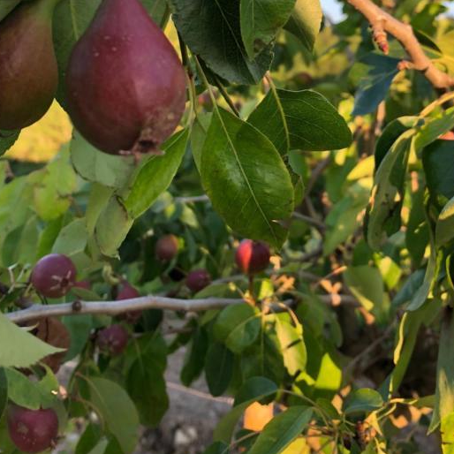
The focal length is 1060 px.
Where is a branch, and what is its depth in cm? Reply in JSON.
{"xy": [140, 306], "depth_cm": 64.2}
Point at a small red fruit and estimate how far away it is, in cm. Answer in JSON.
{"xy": [32, 428], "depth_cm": 68.2}
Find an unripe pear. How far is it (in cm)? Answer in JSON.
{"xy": [124, 79], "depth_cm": 30.4}
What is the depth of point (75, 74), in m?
0.308
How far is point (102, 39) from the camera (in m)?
0.307
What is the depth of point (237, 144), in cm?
40.4
